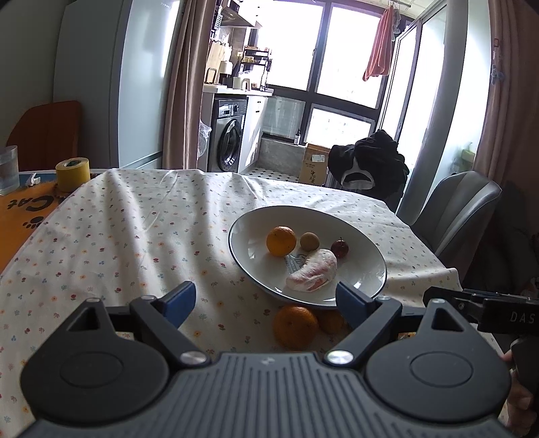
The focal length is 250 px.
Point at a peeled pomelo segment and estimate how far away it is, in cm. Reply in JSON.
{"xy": [313, 275], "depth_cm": 28.2}
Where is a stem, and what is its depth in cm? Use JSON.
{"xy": [341, 241], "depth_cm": 34.7}
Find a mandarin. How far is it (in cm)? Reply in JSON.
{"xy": [281, 241], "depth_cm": 31.4}
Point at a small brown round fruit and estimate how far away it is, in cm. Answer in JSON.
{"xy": [310, 241], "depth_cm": 34.3}
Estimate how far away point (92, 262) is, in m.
0.250
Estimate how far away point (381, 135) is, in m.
1.178
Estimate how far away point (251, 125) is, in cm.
232.5
